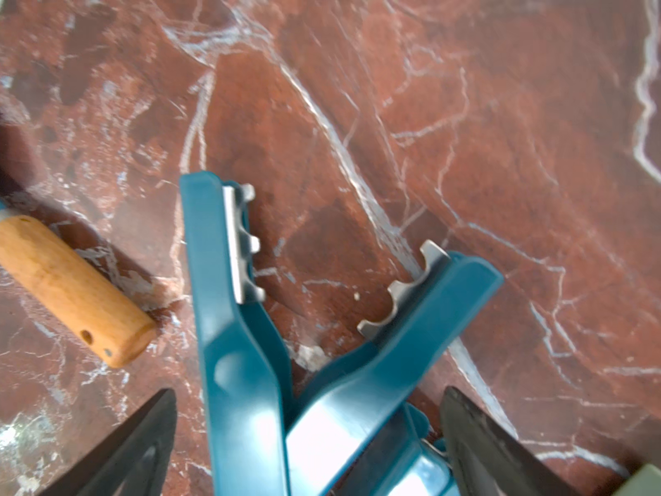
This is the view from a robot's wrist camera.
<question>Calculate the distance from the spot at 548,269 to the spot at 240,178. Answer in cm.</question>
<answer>Somewhere around 13.0 centimeters.</answer>
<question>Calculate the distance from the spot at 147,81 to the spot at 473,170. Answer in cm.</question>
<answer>Somewhere around 14.4 centimeters.</answer>
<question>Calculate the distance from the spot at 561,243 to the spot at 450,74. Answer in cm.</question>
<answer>Somewhere around 7.5 centimeters.</answer>
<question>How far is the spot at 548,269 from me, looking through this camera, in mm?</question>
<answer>Close to 117 millimeters.</answer>
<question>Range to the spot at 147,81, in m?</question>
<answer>Maybe 0.117 meters.</answer>
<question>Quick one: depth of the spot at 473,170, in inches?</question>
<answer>It's roughly 4.5 inches from the lens.</answer>
